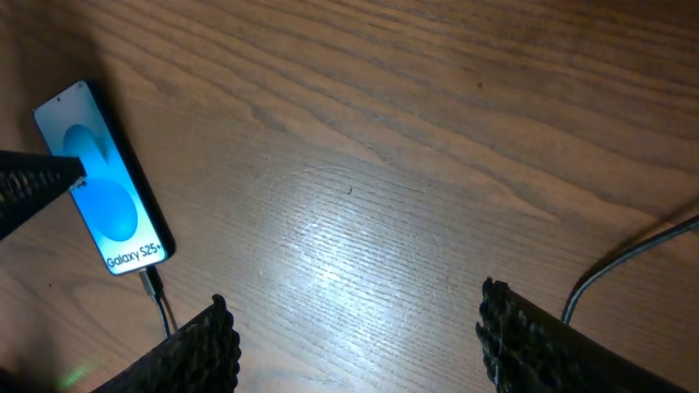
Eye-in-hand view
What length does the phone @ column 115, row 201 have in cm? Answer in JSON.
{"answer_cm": 15.4}
